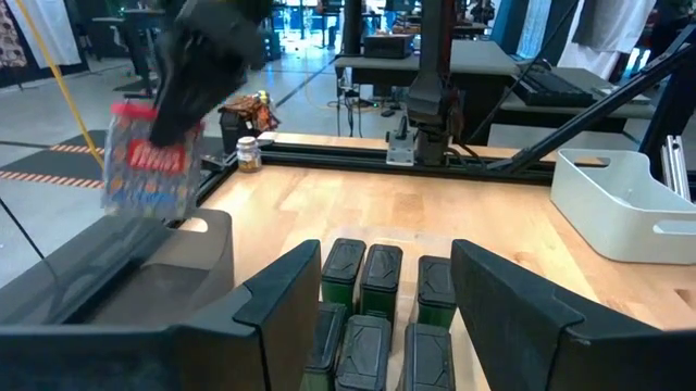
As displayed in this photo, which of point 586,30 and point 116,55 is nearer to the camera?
point 586,30

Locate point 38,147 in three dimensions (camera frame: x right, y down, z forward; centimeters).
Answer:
(-266.3, -44.1, 297.3)

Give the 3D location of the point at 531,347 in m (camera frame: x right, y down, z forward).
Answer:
(0.033, 0.027, 0.064)

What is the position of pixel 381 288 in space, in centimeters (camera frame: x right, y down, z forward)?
(2.4, 7.2, 28.1)

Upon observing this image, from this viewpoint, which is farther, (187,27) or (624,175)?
(624,175)

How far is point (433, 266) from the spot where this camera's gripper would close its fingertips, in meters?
0.207

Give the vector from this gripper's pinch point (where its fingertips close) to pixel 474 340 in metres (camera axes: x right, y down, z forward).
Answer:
(0.021, 0.017, -0.021)

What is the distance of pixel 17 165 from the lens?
2.657 m

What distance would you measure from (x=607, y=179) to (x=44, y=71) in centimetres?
664.4

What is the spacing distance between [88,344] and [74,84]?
625.3 centimetres

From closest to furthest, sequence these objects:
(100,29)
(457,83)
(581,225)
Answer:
1. (581,225)
2. (457,83)
3. (100,29)

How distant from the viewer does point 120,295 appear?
1.256ft

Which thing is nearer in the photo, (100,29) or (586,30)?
(586,30)

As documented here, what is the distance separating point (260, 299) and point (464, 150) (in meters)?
0.692

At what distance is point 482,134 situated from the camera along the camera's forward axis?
2.903ft

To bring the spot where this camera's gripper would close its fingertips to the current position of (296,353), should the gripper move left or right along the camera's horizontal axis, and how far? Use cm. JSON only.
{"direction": "left", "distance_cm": 2.3}

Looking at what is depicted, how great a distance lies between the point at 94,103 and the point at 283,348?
515.8 centimetres

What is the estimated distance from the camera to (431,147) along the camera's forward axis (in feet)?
2.087

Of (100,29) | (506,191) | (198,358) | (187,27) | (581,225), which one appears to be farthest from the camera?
(100,29)

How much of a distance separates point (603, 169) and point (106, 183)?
0.682m

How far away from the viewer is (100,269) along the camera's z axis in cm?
37.2

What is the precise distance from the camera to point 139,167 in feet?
0.871

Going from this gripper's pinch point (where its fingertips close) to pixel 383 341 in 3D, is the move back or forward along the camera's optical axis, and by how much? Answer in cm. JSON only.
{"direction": "forward", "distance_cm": 12.7}

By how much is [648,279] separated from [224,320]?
525 millimetres

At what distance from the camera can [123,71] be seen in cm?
528.8

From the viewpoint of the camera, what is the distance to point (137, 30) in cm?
379.4

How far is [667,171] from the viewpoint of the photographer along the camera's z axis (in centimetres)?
55.4
